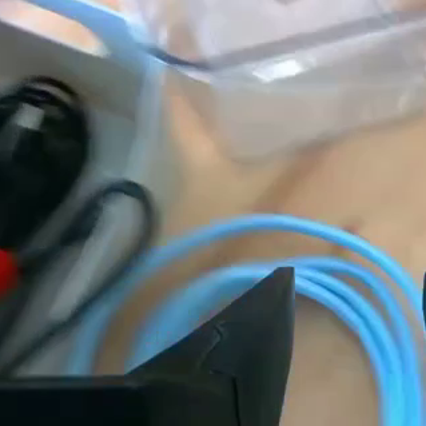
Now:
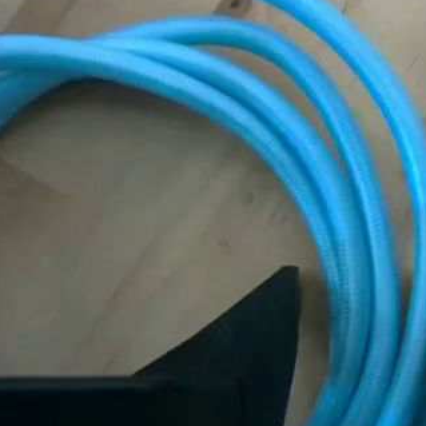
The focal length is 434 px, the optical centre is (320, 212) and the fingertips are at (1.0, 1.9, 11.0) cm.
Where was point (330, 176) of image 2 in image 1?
[393, 352]
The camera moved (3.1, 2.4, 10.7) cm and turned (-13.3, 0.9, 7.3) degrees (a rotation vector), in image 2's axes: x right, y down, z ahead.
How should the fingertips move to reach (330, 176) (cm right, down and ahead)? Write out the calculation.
Same point in image 1: (393, 352)
Lens distortion: small
With the camera's turn undone = (393, 352) rotated by (13.3, -0.9, -7.3) degrees = (393, 237)
Shift in x = 393 - 330 = 63 px
Pixels from centre = 393 - 320 = 73 px
Depth = (focal length * move right - pixels from centre * move ahead) / shift = (434 * 3.1 - 73 * 10.7) / 63 = (1345.4 - 781.1) / 63 = 564.3 / 63 = 9.0 cm
Right of the camera = (x - centre x) * depth / focal length = (330 - 320) * 9.0 / 434 = 0.2 cm
Down from the camera = (y - centre y) * depth / focal length = (176 - 212) * 9.0 / 434 = -0.7 cm
From the fingertips = (right, down, depth) - fingertips = (0.2, -0.7, 9.0) - (1.0, 1.9, 11.0) = (-0.8, -2.6, -2.0) cm
Between the fingers? no
